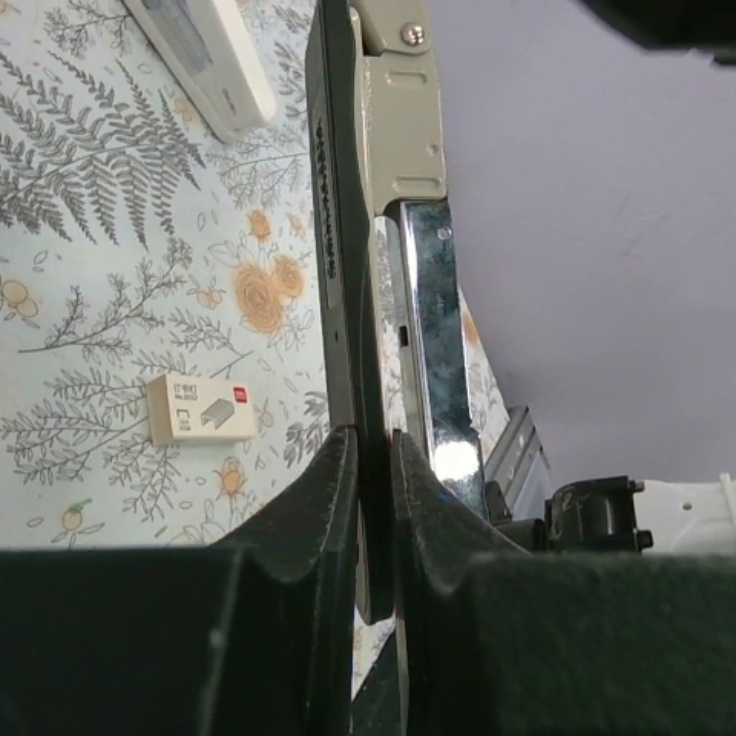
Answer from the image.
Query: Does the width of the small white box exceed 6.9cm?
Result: no
